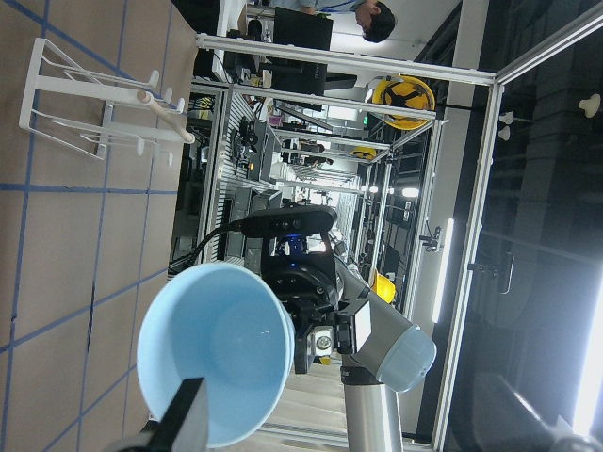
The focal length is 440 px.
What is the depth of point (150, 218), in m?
1.15
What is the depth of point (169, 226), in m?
1.31
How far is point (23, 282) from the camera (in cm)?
66.6
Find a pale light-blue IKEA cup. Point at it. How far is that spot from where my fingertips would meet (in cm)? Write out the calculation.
Where the fingertips would meet: pixel (337, 384), depth ≈ 16.0 cm
Pale light-blue IKEA cup: pixel (217, 325), depth ≈ 23.0 cm
Forward = object depth - fingertip depth = 23.0 - 16.0 = 7.0 cm
Right of the fingertips ≈ -5.8 cm
Down from the fingertips ≈ -0.6 cm
Total distance = √(forward² + right² + down²) = √(7.0² + (-5.8)² + (-0.6)²) = 9.1 cm
